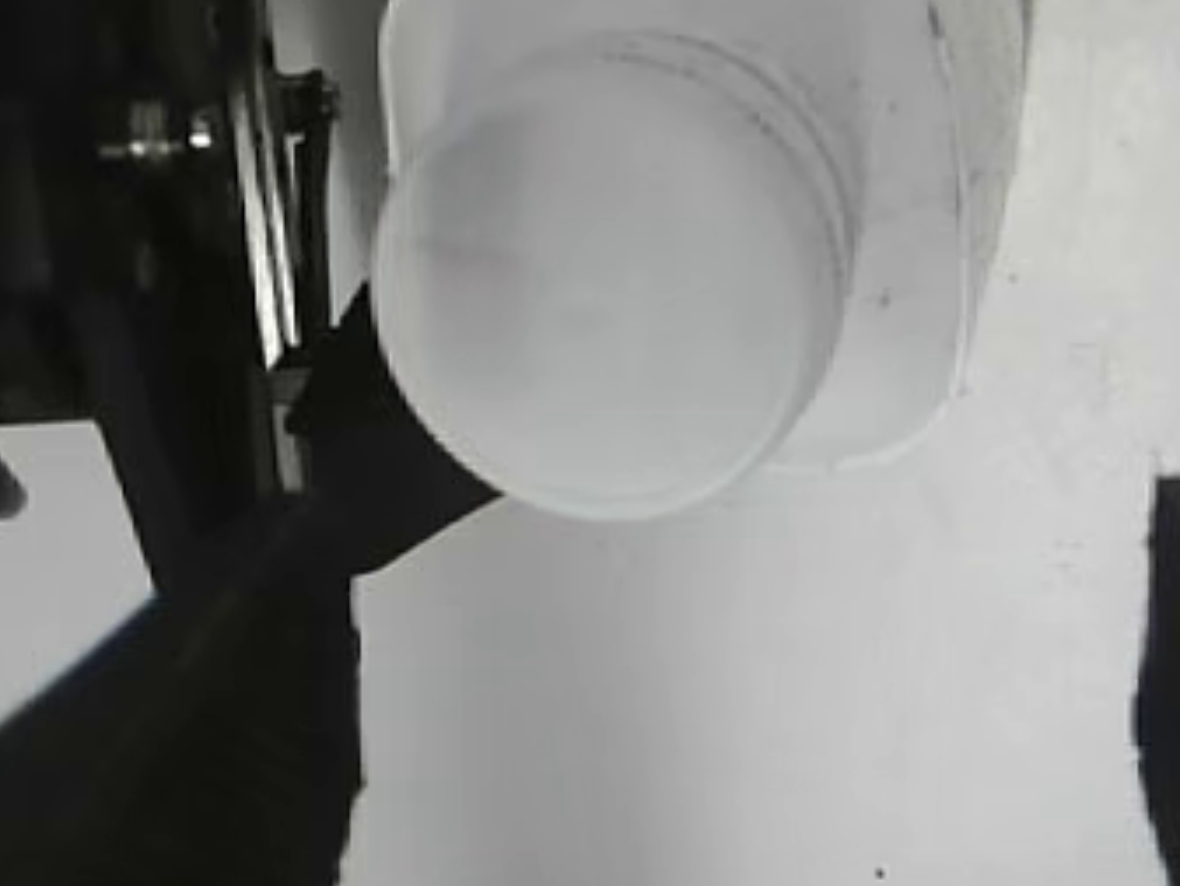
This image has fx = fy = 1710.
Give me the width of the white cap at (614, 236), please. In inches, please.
Close to 1.5 in.

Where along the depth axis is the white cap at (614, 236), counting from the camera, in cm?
Maybe 13.2 cm.

